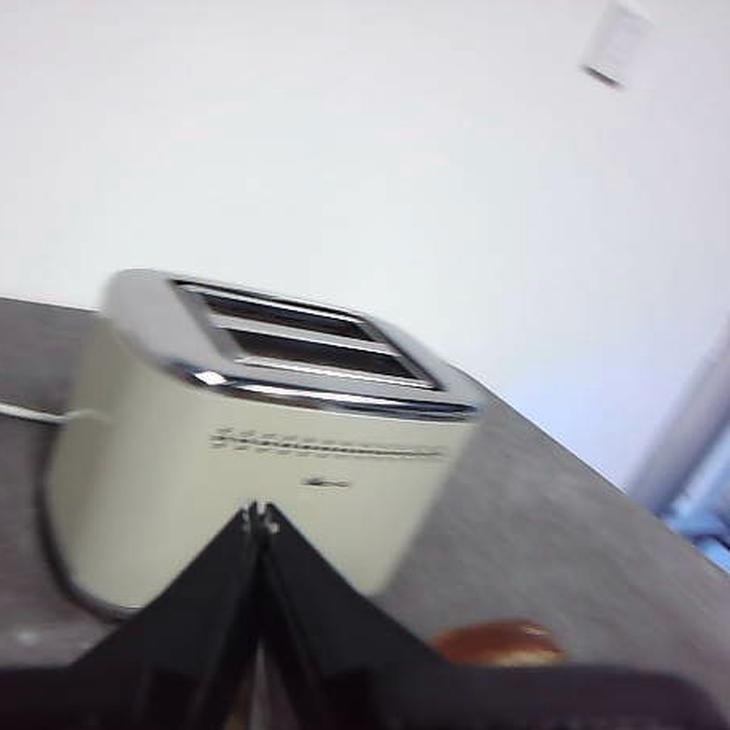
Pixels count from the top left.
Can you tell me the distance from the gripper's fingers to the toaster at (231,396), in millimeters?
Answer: about 236 millimeters
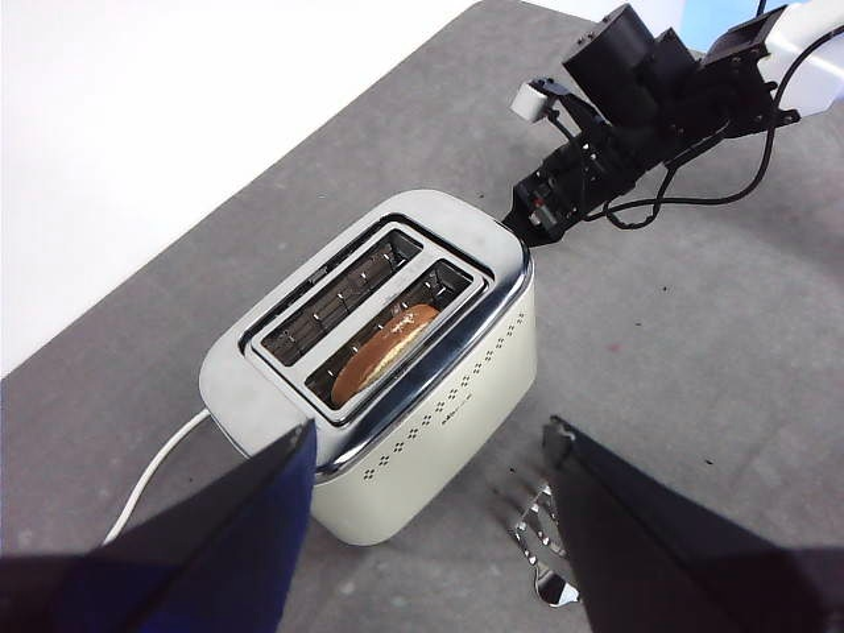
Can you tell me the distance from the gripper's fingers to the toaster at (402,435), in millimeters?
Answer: about 278 millimeters
